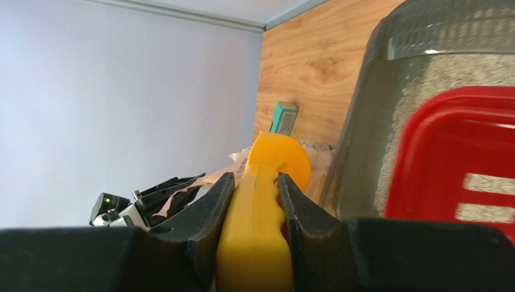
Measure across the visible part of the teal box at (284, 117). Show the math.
Actual span ≈ 5.9 cm
Edges: (273, 114), (294, 121)
Span in the image = √((294 − 273)² + (121 − 114)²) = 22 px
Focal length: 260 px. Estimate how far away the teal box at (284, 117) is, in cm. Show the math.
Depth = focal length × actual span ÷ span in the image = 260 × 5.9 ÷ 22 = 69.7 cm
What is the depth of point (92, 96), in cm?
86.1
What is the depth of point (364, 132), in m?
0.388
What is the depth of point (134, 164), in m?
0.946
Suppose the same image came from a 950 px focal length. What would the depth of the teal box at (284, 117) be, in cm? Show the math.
Depth = focal length × actual span ÷ span in the image = 950 × 5.9 ÷ 22 = 254.8 cm
